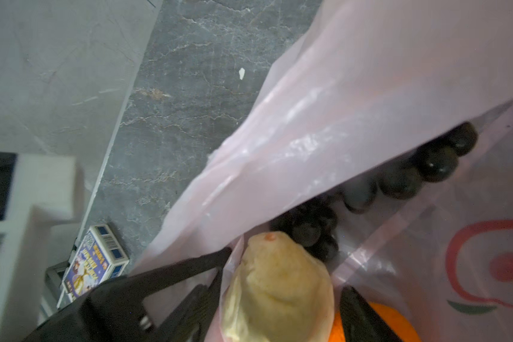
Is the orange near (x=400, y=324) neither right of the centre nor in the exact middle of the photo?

no

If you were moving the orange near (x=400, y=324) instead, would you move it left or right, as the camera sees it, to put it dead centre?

left

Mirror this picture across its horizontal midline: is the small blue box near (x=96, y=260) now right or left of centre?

left

